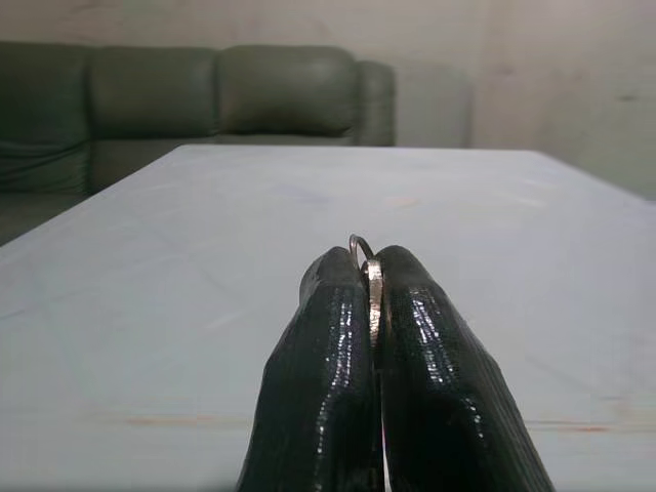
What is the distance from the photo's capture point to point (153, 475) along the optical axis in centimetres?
17.7

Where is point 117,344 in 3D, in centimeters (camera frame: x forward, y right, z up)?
(25.2, -12.9, -6.1)

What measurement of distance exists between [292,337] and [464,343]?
1.06 inches

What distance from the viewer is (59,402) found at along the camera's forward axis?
0.692 ft

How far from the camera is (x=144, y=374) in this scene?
230 mm

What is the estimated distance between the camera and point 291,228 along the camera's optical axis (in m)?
0.44

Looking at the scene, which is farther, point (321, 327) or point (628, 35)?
point (628, 35)

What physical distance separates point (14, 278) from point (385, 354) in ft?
1.18

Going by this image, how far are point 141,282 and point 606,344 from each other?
329 mm

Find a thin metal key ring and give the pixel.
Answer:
[361, 243]

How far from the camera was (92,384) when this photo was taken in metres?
0.22

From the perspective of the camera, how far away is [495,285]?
1.084 ft

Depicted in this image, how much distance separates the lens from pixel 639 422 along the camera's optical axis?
0.21 metres

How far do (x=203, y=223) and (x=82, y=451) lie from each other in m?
0.28

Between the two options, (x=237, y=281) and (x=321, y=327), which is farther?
(x=237, y=281)

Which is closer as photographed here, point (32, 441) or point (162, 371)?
point (32, 441)

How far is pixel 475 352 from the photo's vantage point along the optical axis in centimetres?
6.3

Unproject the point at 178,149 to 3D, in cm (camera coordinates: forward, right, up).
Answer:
(89.1, -32.4, 20.5)
